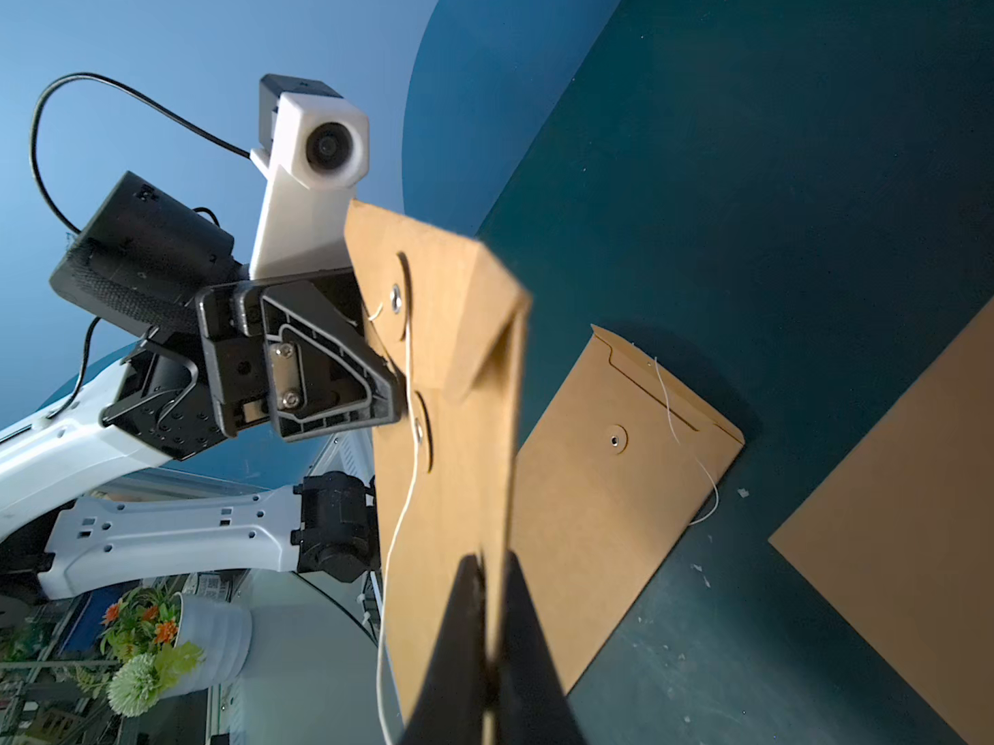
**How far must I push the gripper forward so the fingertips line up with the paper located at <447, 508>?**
Something like 2.8 centimeters.

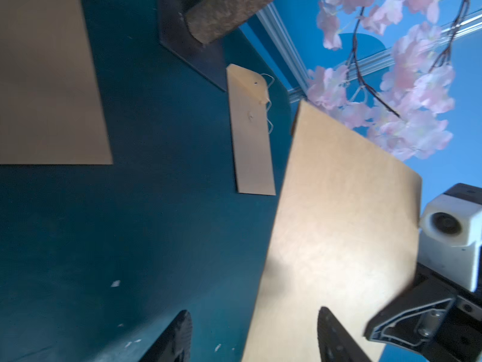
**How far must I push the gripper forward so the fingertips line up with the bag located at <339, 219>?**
Something like 4.3 centimeters.

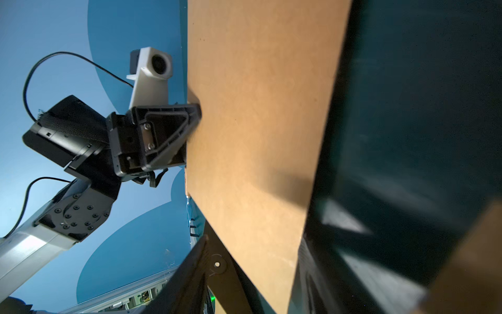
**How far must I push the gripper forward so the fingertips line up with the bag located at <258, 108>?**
Something like 4.0 centimeters.

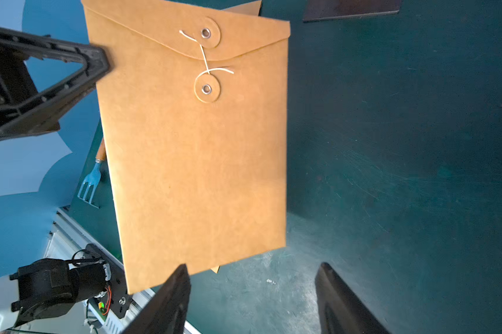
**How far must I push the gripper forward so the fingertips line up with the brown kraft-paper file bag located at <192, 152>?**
Something like 9.2 centimeters.

